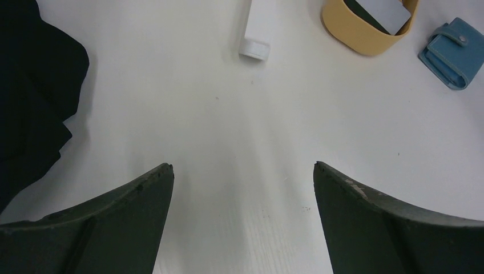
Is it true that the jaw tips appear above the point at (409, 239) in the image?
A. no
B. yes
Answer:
B
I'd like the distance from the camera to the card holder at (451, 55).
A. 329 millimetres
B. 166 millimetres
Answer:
A
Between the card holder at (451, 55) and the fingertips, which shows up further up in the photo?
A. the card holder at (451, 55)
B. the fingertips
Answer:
A
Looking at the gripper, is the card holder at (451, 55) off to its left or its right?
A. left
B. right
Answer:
B
